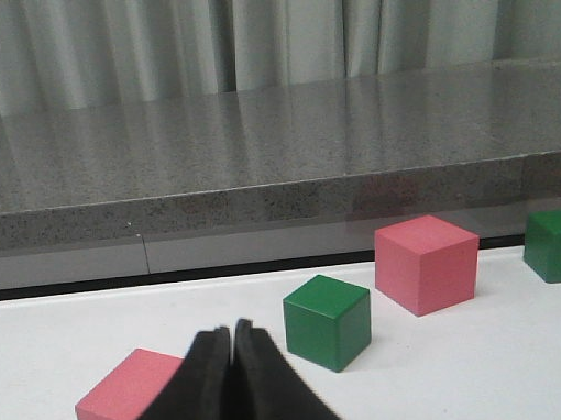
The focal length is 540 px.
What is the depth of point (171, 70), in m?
1.127
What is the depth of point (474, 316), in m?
0.451
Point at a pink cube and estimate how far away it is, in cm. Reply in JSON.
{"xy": [125, 397], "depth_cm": 31.7}
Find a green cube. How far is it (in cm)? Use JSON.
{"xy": [557, 245], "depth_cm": 46.6}
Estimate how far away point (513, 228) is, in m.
0.547
